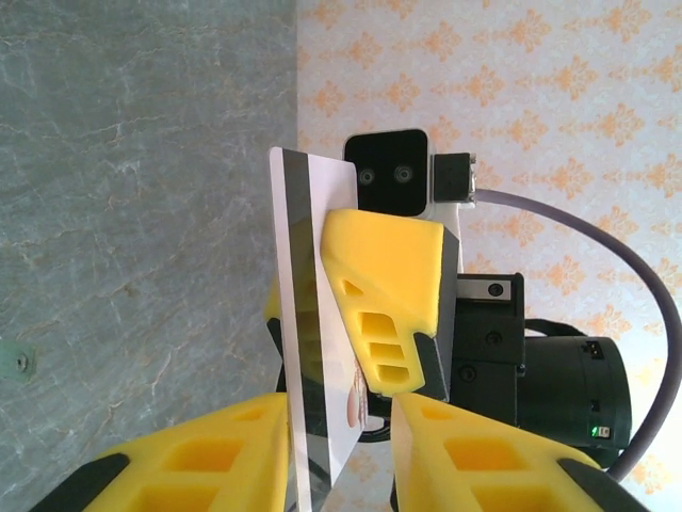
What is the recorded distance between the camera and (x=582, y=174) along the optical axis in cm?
59.5

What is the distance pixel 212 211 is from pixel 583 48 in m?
0.56

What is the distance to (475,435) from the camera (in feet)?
0.23

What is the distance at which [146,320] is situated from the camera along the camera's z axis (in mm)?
361

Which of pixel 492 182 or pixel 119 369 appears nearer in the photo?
pixel 119 369

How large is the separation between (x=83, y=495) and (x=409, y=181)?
0.17 m

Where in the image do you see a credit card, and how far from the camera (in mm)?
[309,213], 99 mm

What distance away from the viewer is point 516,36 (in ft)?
2.00

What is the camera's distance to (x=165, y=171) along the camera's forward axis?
379 millimetres

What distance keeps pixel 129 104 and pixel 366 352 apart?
0.31 m

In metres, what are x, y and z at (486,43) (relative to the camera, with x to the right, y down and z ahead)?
(0.226, -0.320, 0.624)

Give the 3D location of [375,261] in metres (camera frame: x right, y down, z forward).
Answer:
(0.010, 0.001, 0.108)

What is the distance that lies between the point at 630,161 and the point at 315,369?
2.122 ft

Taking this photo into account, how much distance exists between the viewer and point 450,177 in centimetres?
19.5

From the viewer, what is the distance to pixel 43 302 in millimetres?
272

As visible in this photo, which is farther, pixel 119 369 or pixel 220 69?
pixel 220 69

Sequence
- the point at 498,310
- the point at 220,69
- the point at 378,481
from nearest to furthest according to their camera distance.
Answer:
the point at 498,310, the point at 220,69, the point at 378,481

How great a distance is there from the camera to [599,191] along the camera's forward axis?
1.935 feet
